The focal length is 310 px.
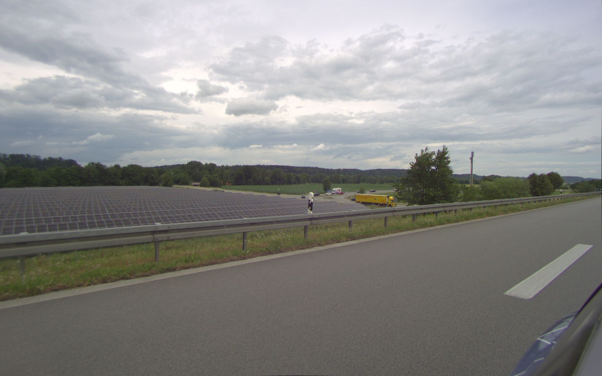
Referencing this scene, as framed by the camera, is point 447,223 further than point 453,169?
No

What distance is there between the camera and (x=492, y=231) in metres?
10.2

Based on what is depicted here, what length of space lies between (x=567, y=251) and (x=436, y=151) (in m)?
22.7

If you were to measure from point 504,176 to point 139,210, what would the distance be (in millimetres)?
66985

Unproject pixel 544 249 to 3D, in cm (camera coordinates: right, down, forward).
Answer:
(583, 147, 734)

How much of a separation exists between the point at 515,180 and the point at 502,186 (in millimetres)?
1833

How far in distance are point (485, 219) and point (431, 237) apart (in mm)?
6472

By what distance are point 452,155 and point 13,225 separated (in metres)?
60.5

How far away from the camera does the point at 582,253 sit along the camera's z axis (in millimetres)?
6865

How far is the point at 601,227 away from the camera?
1125cm

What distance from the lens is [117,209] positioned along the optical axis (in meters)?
65.5

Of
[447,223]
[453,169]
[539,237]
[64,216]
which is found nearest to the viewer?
[539,237]

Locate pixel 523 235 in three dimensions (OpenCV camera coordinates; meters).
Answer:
(6.88, 1.49, 9.47)

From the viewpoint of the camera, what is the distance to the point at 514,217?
1453 centimetres

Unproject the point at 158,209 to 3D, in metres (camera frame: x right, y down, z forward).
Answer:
(-27.91, 4.96, 62.88)

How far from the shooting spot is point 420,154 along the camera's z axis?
2788 centimetres

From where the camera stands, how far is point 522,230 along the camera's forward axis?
10.6m

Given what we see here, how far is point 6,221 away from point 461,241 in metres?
62.7

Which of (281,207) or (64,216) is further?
(281,207)

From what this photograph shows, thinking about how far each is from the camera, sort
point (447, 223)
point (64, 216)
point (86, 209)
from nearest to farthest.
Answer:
point (447, 223) → point (64, 216) → point (86, 209)

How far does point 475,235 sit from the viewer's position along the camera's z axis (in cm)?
926

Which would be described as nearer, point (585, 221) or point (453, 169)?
point (585, 221)

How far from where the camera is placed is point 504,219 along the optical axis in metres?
13.6
